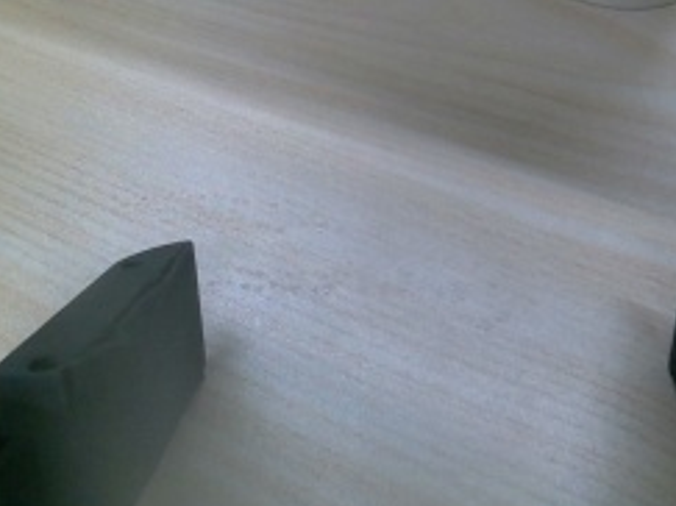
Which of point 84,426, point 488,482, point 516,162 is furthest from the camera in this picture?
point 516,162

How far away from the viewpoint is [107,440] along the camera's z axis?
0.07 meters

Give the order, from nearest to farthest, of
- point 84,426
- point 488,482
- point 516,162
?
point 84,426 < point 488,482 < point 516,162

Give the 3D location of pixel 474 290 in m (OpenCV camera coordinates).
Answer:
(0.026, 0.007, 0.113)

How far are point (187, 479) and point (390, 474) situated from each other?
0.03 meters

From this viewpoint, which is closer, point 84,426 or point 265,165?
point 84,426

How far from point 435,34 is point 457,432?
0.09m

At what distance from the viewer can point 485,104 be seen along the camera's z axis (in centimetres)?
13.3

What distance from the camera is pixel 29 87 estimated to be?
0.14 meters

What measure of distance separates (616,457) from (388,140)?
0.249 feet

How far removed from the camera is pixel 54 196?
12.8 centimetres

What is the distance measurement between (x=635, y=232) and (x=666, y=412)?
0.04 meters

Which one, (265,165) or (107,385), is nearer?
(107,385)

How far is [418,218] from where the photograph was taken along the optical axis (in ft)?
0.40

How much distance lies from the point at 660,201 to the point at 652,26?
0.05 meters

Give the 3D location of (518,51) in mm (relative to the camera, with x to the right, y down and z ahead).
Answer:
(43, -48, 140)

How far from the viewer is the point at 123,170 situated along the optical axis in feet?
0.43

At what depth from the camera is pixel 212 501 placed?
0.325 ft

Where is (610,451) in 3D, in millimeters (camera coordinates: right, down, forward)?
(46, 33, 98)

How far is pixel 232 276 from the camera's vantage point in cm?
11.7

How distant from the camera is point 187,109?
0.451ft

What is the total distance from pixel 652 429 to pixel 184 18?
13.7 centimetres
